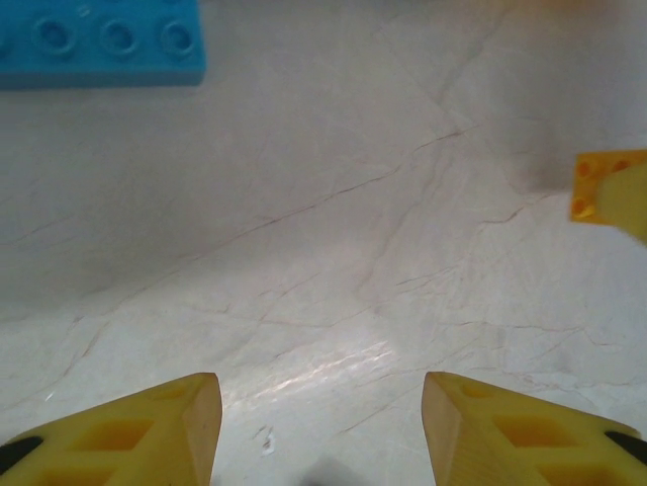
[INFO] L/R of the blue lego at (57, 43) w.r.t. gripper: left
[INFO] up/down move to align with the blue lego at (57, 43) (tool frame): up 2.9 in
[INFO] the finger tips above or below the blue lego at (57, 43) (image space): below
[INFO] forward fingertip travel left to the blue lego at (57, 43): 2.1 in
